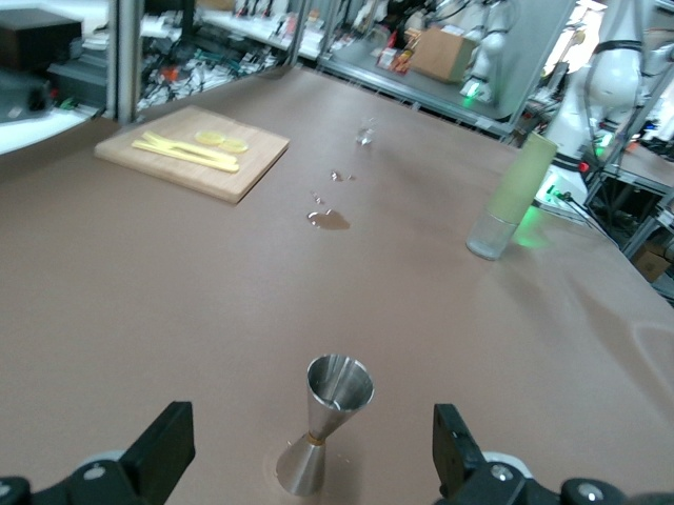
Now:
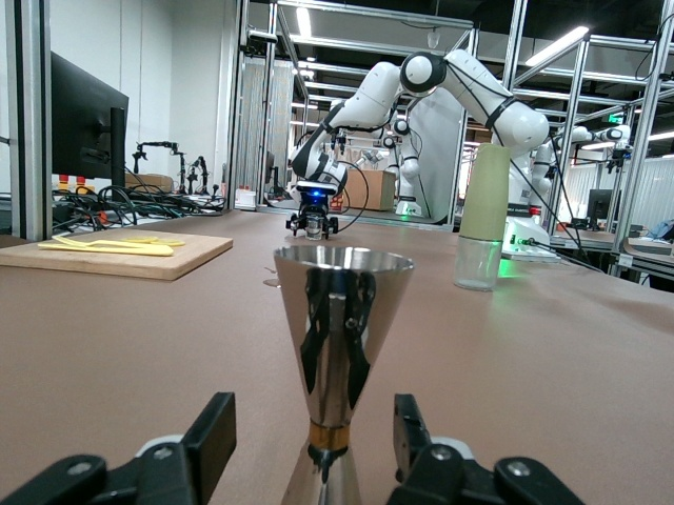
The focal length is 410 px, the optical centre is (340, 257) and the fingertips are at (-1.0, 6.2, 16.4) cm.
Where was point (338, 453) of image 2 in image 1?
[319, 445]
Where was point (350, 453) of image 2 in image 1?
[324, 445]
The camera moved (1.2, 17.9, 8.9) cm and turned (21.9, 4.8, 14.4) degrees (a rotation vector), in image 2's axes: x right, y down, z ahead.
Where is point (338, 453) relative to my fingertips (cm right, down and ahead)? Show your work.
Same point in image 1: (319, 445)
Lens distortion: small
Without the rotation = (319, 445) rotated by (-21.9, -4.8, -14.4) degrees = (359, 693)
Shift in y = 693 - 453 = 240 px
Pixels from centre = 693 - 257 = 436 px
Depth = (focal length × move down - pixels from centre × move ahead) / shift = (410 × 17.9 - 436 × 8.9) / 240 = (7339 - 3880.4) / 240 = 3458.6 / 240 = 14.4 cm
Right of the camera = (x - centre x) × depth / focal length = (338 - 340) × 14.4 / 410 = -0.1 cm
Down from the camera = (y - centre y) × depth / focal length = (453 - 257) × 14.4 / 410 = 6.9 cm
Offset = (right, down, depth) - fingertips = (-0.1, 6.9, 14.4) - (-1.0, 6.2, 16.4) = (0.9, 0.7, -2.0) cm
If I closed now, would that point be between the fingertips? yes
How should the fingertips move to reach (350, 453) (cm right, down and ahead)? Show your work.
Same point in image 1: (324, 445)
Lens distortion: small
Without the rotation = (324, 445) rotated by (-21.9, -4.8, -14.4) degrees = (366, 691)
Shift in y = 691 - 453 = 238 px
Pixels from centre = 691 - 257 = 434 px
Depth = (focal length × move down - pixels from centre × move ahead) / shift = (410 × 17.9 - 434 × 8.9) / 238 = (7339 - 3862.6) / 238 = 3476.4 / 238 = 14.6 cm
Right of the camera = (x - centre x) × depth / focal length = (350 - 340) × 14.6 / 410 = 0.4 cm
Down from the camera = (y - centre y) × depth / focal length = (453 - 257) × 14.6 / 410 = 7.0 cm
Offset = (right, down, depth) - fingertips = (0.4, 7.0, 14.6) - (-1.0, 6.2, 16.4) = (1.4, 0.8, -1.8) cm
If I closed now, would that point be between the fingertips? yes
